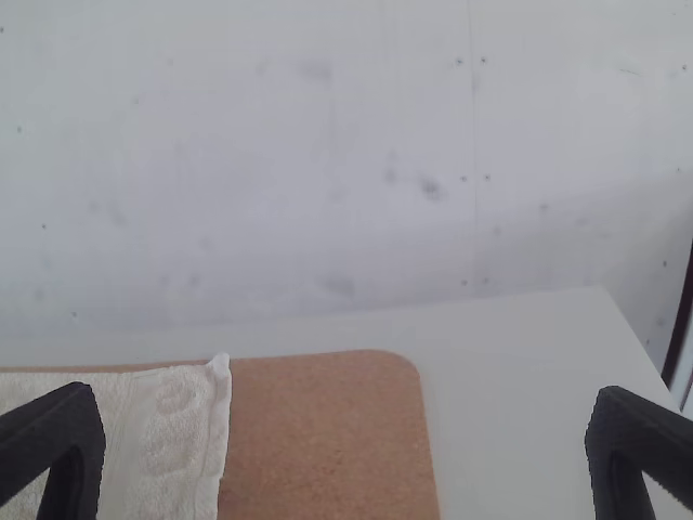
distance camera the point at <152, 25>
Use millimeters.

approximately 504 mm

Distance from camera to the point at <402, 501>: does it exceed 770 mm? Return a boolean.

false

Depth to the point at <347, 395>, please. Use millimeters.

approximately 386 mm

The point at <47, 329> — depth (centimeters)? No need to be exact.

approximately 68 cm

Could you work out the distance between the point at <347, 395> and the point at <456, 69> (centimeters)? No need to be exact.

approximately 35 cm

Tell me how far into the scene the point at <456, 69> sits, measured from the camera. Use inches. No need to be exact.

approximately 22 in

